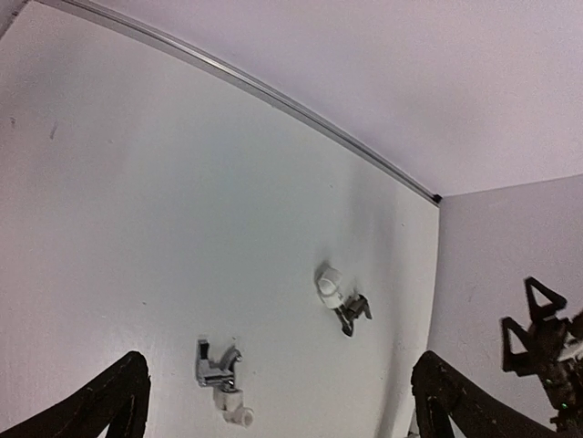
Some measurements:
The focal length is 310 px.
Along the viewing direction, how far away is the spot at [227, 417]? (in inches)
Around 15.0 inches
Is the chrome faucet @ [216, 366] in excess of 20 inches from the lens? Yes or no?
No
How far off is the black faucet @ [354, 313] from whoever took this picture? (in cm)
Around 58.1 centimeters
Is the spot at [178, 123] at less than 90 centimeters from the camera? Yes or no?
Yes
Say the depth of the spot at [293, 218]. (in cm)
Around 53.8 centimeters
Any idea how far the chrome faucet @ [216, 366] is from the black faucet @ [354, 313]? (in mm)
Around 293 millimeters
